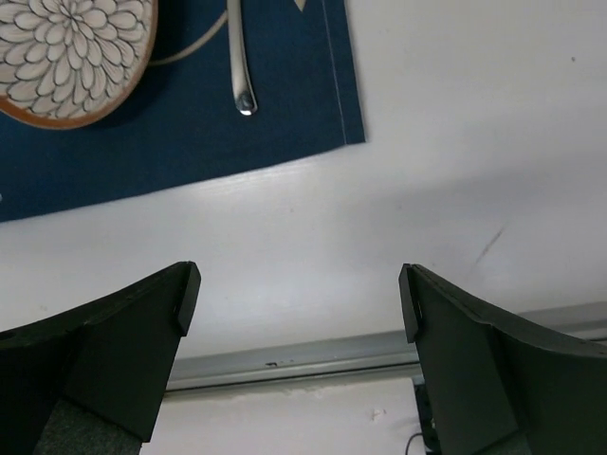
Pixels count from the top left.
Side offset from my fingertips to the silver fork? No need to be exact. Probably 2 inches to the left.
Left or right: which way must the jaws travel to line up with the plate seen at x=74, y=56? For the plate, it's left.
how much further forward from the gripper tips to the silver fork
No need to be exact. Approx. 9 inches.
How much further along its pointing direction must the tool tip go to reach the level of the plate? No need to be exact. Something like 10 inches.
